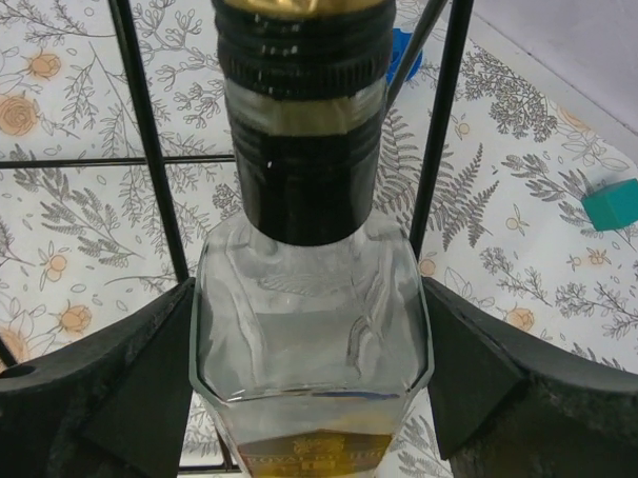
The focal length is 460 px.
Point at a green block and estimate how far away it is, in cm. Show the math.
Pixel: (616, 204)
Edges: (607, 185), (627, 226)
Apparent size = sqrt((627 - 607)**2 + (226 - 185)**2) = 46 px
Real size ~ 2.9 cm
Distance = focal length * real size / apparent size = 460 * 2.9 / 46 = 29.0 cm
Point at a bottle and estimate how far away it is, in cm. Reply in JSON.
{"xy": [313, 349], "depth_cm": 12.0}
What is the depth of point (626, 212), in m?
0.29
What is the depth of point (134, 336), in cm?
9.3
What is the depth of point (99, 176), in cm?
30.4
